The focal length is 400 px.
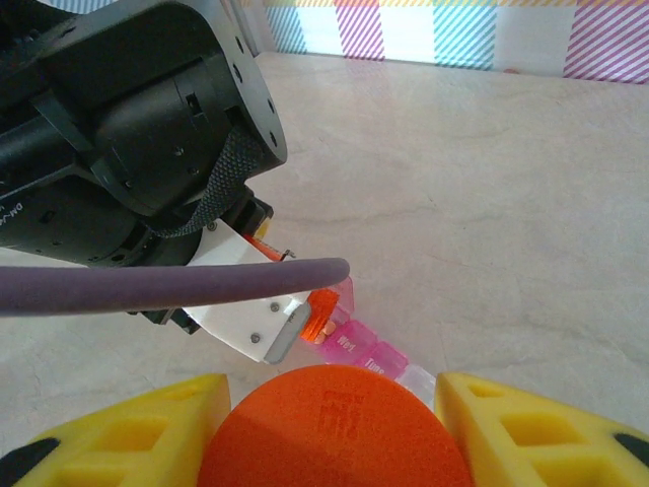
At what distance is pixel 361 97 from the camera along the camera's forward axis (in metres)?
0.58

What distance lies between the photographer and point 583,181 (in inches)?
14.52

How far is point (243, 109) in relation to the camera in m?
0.13

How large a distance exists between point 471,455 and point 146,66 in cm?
13.4

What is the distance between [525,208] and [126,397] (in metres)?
0.39

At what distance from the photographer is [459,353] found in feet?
0.95

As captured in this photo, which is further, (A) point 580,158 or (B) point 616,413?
(A) point 580,158

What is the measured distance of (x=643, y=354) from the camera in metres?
0.26

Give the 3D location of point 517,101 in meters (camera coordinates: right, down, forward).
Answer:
(0.238, -0.172, 0.475)

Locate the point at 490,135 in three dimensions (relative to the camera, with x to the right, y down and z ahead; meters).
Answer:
(0.192, -0.123, 0.447)

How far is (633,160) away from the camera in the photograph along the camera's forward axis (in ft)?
1.21

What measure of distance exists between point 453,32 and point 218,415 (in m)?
0.60

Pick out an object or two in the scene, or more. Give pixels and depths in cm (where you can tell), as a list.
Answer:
- pink see-through tube (369, 353)
- orange vial (335, 430): 6.8 cm
- purple cable (151, 284)

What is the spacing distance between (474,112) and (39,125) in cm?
46.8

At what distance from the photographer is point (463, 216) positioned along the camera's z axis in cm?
37.6

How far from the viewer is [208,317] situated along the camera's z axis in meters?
0.21

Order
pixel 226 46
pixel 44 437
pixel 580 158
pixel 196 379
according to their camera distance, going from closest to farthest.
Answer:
1. pixel 44 437
2. pixel 196 379
3. pixel 226 46
4. pixel 580 158

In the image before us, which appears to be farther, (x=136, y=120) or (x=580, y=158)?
(x=580, y=158)
